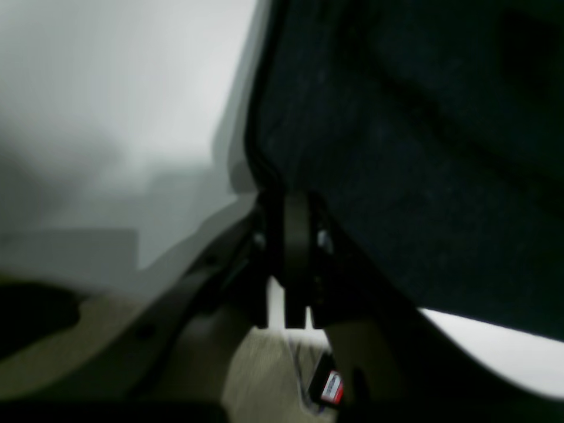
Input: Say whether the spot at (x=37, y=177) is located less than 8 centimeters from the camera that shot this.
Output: No.
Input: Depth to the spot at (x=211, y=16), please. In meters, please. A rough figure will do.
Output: The camera is 0.12 meters from the spot at (x=211, y=16).
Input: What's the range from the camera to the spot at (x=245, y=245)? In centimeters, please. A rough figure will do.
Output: That's 9 centimeters.
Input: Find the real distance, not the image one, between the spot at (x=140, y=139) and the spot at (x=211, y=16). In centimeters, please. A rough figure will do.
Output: Around 5 centimeters, point to point.
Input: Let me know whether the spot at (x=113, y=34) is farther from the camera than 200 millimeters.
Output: No.
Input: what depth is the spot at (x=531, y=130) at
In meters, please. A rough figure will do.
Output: 0.14 meters.
